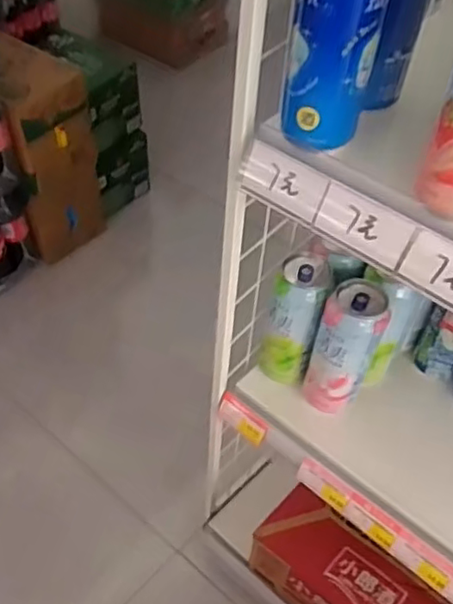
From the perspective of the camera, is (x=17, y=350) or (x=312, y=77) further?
(x=17, y=350)

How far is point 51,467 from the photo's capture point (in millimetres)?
1586

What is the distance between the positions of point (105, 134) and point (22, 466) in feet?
2.929

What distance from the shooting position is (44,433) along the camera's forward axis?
1.564m

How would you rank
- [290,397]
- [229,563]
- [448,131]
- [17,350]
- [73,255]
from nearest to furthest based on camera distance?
[448,131] < [290,397] < [229,563] < [17,350] < [73,255]

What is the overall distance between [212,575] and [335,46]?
3.149 feet

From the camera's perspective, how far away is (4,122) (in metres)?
1.316

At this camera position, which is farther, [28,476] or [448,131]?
[28,476]

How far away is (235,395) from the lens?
0.778 m

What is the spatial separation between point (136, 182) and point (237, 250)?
123.4cm

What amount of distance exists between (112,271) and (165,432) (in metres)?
0.510

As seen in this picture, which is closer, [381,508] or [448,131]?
[448,131]

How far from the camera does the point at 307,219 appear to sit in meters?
0.493

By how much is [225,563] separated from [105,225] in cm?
101.1

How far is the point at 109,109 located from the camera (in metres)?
1.597

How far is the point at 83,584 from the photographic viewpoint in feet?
5.163

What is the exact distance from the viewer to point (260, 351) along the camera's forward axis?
0.770 m

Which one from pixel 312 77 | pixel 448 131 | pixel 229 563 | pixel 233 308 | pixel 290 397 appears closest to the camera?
pixel 448 131

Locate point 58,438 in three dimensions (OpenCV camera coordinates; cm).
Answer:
(-44.9, 36.4, 157.3)

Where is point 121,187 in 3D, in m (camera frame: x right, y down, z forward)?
(-0.294, -0.308, 1.735)

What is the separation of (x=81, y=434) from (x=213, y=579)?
24.85 inches

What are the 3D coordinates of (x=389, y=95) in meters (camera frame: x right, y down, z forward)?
(0.124, -0.156, 0.521)

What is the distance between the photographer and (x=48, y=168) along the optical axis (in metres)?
1.446
